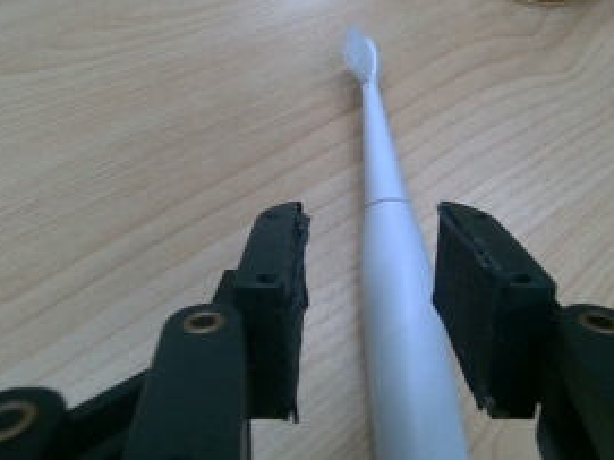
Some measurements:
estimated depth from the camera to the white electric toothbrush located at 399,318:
15 cm
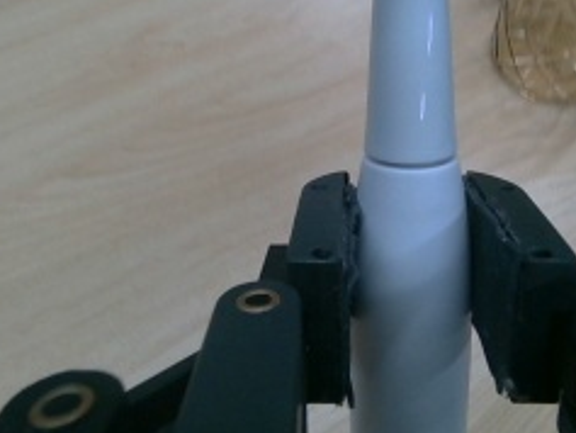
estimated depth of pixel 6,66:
30 cm
